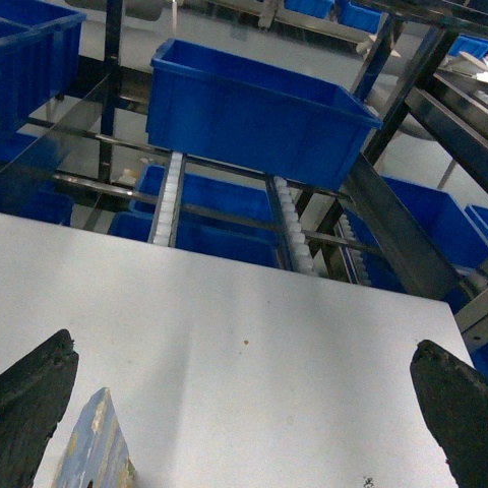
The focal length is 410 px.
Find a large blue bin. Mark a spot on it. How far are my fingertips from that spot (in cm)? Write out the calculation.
Where the fingertips would meet: pixel (243, 344), depth ~ 10.1 cm
Large blue bin: pixel (226, 107), depth ~ 78.0 cm
Ahead = object depth - fingertip depth = 78.0 - 10.1 = 67.9 cm
Right of the fingertips ~ 2.6 cm
Down from the fingertips ~ -30.2 cm
Distance = sqrt(ahead**2 + right**2 + down**2) = sqrt(67.9**2 + 2.6**2 + (-30.2)**2) = 74.4 cm
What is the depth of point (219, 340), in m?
0.413
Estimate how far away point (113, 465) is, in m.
0.230
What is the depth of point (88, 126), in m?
0.891
